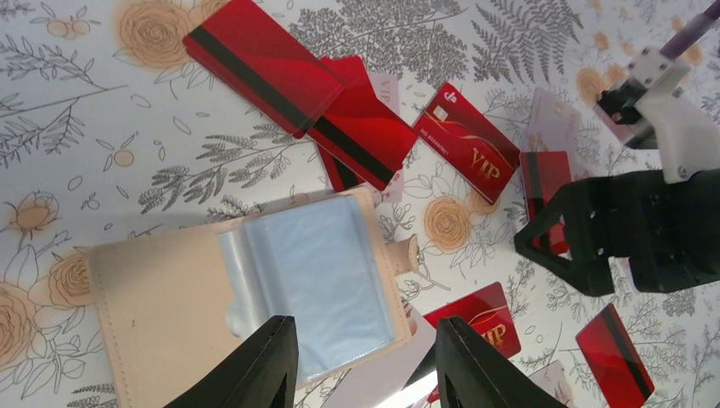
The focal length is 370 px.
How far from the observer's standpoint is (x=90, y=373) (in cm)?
17.8

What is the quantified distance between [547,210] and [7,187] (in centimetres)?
30.2

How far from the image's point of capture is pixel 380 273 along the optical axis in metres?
0.23

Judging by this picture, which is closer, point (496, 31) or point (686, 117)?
point (686, 117)

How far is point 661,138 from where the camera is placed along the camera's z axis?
20.4cm

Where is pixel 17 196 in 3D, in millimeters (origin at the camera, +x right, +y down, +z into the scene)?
(-169, -3, 179)

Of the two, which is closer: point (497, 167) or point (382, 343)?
point (382, 343)

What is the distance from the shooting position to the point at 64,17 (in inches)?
7.79

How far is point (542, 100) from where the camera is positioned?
1.047ft

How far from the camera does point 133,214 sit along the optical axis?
0.641 feet

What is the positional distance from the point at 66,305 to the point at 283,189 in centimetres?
12.3

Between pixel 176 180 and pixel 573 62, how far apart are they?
1.157ft

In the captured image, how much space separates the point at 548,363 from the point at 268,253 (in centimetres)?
22.7

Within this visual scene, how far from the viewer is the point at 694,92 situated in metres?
0.41

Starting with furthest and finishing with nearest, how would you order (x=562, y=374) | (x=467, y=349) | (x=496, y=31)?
(x=496, y=31), (x=562, y=374), (x=467, y=349)

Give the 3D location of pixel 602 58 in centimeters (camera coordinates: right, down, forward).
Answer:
(23.7, -14.2, 35.8)

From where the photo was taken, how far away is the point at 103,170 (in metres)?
0.19

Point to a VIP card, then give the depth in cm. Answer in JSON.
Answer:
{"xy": [468, 140], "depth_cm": 28.2}
